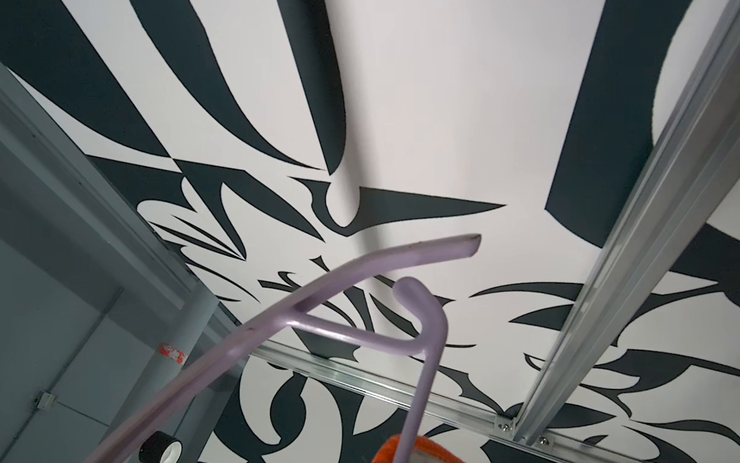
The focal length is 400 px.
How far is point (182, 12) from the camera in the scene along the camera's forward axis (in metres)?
0.264

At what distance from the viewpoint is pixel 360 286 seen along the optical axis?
456 millimetres

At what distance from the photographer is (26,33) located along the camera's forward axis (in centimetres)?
33.2

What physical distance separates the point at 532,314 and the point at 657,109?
219 millimetres

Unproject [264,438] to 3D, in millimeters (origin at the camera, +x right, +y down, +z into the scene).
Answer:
(-190, 349, 690)

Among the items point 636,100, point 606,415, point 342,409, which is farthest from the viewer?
point 342,409

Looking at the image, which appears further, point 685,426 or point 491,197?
point 685,426

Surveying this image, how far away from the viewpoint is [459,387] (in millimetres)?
593

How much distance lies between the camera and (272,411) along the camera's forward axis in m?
0.718

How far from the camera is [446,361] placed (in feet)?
1.738

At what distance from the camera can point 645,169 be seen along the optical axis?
22.1 cm

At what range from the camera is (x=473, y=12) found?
0.201 meters

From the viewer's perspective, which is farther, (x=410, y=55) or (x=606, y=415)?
(x=606, y=415)

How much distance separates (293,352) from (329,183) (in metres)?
0.494

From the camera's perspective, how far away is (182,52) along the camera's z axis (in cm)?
28.9

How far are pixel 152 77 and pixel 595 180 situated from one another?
32.0cm

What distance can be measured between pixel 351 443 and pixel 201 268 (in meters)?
0.369

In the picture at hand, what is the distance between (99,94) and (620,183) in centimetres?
40.5

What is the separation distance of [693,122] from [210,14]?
10.31 inches

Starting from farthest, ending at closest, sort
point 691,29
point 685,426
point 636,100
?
point 685,426, point 636,100, point 691,29

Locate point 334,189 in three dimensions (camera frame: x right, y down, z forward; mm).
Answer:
(-30, -30, 343)

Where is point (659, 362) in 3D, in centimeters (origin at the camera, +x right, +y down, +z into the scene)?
(27.6, 11.8, 37.0)

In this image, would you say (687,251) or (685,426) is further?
(685,426)
